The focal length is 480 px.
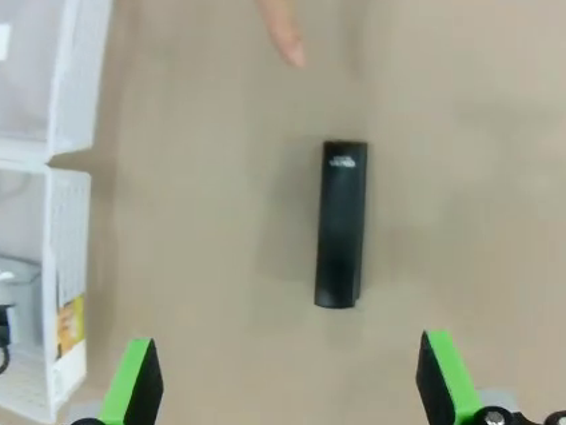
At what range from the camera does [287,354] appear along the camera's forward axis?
1.231 feet

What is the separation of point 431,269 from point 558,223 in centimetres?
10.6

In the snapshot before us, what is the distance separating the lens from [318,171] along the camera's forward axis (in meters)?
0.354

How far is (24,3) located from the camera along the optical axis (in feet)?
1.231

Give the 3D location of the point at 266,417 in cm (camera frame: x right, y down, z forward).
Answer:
(-1.4, 17.3, 38.5)

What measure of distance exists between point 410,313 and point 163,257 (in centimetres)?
19.9

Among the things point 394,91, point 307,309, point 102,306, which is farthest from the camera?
point 102,306

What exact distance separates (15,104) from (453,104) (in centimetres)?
37.1

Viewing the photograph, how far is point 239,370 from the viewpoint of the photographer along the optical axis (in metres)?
0.384

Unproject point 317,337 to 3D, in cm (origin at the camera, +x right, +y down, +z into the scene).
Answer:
(2.6, 9.7, 36.9)

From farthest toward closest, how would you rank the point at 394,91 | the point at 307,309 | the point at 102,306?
the point at 102,306 → the point at 307,309 → the point at 394,91

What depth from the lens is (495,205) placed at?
33.5 cm

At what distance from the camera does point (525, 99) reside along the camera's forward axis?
1.056 ft

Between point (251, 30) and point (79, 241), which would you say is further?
point (79, 241)

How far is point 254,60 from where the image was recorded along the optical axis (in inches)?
13.84

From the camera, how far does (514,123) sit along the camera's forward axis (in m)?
0.325

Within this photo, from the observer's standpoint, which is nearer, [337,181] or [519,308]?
[337,181]

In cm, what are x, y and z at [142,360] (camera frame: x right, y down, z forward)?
(-3.8, 4.0, 12.3)

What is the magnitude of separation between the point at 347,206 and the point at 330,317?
101 millimetres

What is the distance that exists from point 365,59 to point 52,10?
0.275 metres

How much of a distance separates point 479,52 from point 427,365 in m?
0.273

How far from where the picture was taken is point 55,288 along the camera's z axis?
1.095 feet

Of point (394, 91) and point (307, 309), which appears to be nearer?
point (394, 91)
